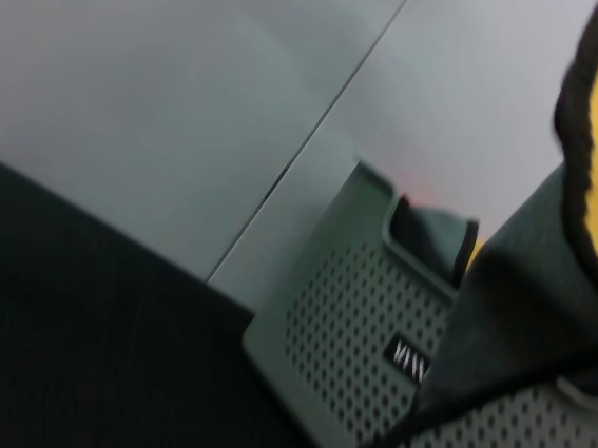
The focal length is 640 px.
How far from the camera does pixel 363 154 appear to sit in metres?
0.66

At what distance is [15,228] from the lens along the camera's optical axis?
0.49 metres

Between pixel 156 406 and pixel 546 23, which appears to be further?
pixel 546 23

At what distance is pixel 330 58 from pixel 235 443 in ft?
1.23

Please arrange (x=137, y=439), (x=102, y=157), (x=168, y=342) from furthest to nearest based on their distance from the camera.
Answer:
(x=102, y=157) > (x=168, y=342) > (x=137, y=439)

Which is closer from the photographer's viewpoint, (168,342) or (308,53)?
(168,342)

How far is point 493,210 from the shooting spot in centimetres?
69.9

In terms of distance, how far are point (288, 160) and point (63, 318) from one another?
0.989 feet

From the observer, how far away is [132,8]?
1.900ft

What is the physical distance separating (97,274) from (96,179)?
5.63 inches

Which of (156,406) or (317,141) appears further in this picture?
(317,141)

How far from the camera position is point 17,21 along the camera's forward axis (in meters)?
0.57

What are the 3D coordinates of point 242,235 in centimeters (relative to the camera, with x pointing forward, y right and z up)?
(66.5, -5.9, -1.2)

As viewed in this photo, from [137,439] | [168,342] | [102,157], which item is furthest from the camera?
[102,157]

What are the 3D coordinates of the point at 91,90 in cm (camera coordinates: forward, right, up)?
(59.3, -19.2, 12.4)

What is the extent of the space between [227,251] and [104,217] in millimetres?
127

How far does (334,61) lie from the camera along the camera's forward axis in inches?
24.72

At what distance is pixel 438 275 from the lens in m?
0.46

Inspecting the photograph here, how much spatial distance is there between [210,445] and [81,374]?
0.290 feet

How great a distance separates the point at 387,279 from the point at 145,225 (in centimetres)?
27.5

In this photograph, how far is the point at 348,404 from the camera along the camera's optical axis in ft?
1.55

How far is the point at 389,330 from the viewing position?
18.39 inches

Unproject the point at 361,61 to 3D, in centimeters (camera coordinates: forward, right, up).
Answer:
(63.4, 6.2, 16.1)
